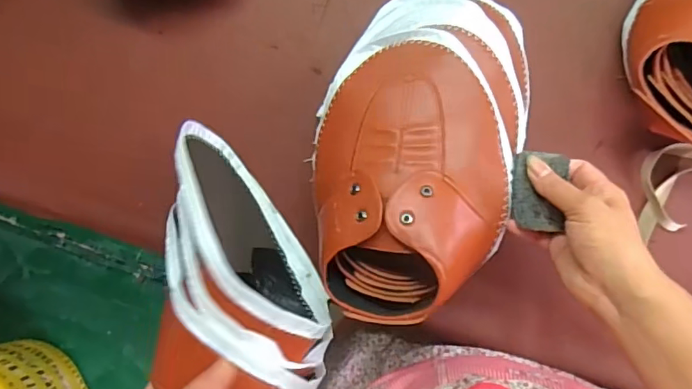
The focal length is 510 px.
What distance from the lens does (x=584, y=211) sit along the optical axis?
0.39 meters

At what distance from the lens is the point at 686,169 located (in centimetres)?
51.3

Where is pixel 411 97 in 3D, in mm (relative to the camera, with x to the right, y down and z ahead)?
(58, -86, 454)

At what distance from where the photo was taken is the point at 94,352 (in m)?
1.50

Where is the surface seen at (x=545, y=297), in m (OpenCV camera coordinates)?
(0.210, 0.108, 0.539)

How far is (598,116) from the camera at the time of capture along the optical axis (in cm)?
53.5

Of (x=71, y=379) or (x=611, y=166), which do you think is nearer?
(x=611, y=166)

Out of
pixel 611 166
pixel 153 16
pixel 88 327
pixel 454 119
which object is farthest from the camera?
pixel 88 327

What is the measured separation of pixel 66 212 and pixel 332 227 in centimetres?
40.8

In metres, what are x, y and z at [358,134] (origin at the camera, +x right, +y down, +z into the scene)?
(0.011, -0.054, 0.463)

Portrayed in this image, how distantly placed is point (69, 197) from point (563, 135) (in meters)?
0.60

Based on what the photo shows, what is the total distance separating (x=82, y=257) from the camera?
1463mm

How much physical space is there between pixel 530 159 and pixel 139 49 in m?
0.46

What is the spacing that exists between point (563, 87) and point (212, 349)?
43.3cm

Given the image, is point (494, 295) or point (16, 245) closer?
point (494, 295)

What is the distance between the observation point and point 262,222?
55.3cm

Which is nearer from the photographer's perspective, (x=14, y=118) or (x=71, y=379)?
(x=14, y=118)

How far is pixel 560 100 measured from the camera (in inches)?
21.37

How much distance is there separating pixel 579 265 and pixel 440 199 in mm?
116

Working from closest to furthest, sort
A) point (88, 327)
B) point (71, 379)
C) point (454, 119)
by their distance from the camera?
point (454, 119), point (71, 379), point (88, 327)

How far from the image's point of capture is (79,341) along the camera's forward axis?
4.919 feet

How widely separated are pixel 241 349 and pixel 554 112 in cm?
39.8

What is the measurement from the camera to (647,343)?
0.35 metres
